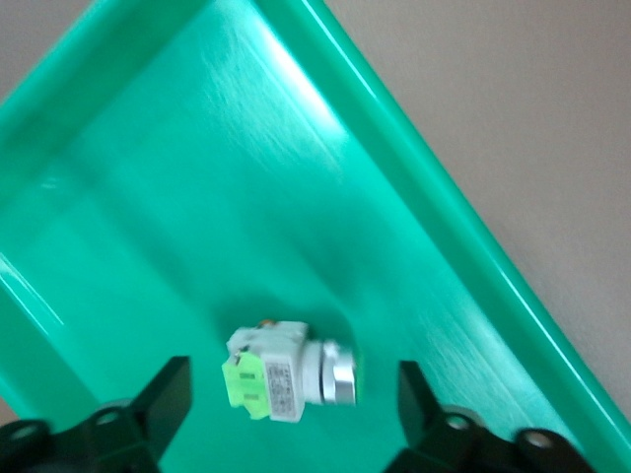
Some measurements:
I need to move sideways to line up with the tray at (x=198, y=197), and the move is 5.1 cm left.
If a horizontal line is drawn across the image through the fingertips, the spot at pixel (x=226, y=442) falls below it.
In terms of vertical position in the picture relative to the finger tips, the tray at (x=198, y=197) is further up.
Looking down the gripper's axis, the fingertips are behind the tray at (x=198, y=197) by 3.7 cm.
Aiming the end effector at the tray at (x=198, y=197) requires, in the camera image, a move up.
